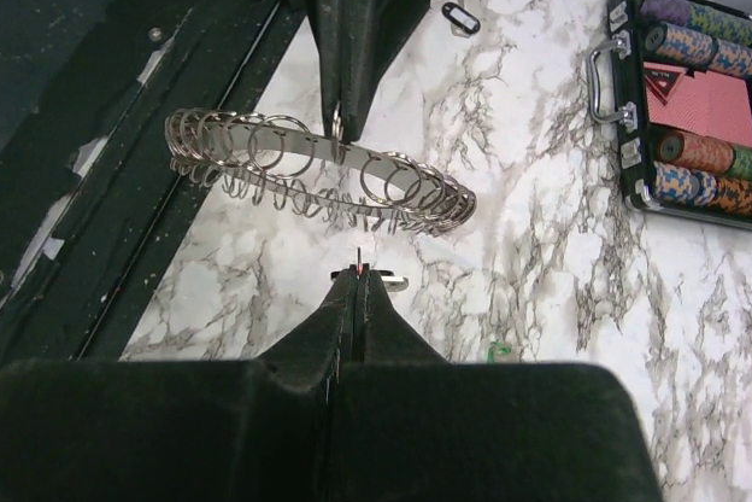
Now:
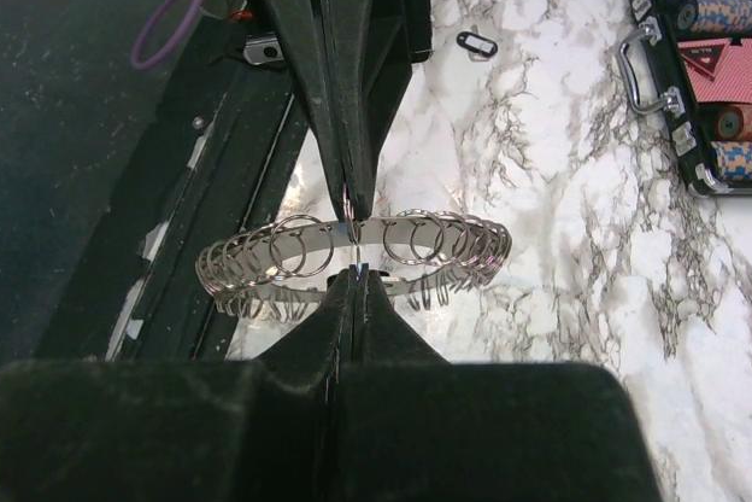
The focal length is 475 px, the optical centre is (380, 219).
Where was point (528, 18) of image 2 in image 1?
[513, 4]
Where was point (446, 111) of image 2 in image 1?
[420, 80]
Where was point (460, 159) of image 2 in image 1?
[426, 131]
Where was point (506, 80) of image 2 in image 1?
[483, 61]
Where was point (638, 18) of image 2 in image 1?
[612, 29]
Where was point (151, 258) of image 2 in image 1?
[82, 174]
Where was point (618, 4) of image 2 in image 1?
[597, 11]
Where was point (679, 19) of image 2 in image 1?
[647, 40]
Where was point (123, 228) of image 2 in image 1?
[52, 135]
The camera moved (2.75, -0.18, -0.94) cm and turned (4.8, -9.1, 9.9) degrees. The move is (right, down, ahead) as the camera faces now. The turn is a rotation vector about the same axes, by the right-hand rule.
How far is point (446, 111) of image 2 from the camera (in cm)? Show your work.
Same point in image 1: (420, 80)
Lens distortion: small
With the camera's turn undone = (420, 80) rotated by (-4.8, 9.1, -9.9) degrees = (474, 108)
Parallax in x = 474 - 446 = 28 px
Pixels from centre = 474 - 380 = 94 px
Depth = (focal length * move right - pixels from centre * move ahead) / parallax = (475 * 2.75 - 94 * (-0.94)) / 28 = (1306.25 - (-88.36)) / 28 = 1394.61 / 28 = 49.8 cm
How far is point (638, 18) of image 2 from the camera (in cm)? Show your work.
Same point in image 1: (612, 29)
Lens distortion: small
With the camera's turn undone = (612, 29) rotated by (-4.8, 9.1, -9.9) degrees = (667, 14)
Parallax in x = 667 - 638 = 29 px
Pixels from centre = 667 - 380 = 287 px
Depth = (focal length * move right - pixels from centre * move ahead) / parallax = (475 * 2.75 - 287 * (-0.94)) / 29 = (1306.25 - (-269.78)) / 29 = 1576.03 / 29 = 54.3 cm
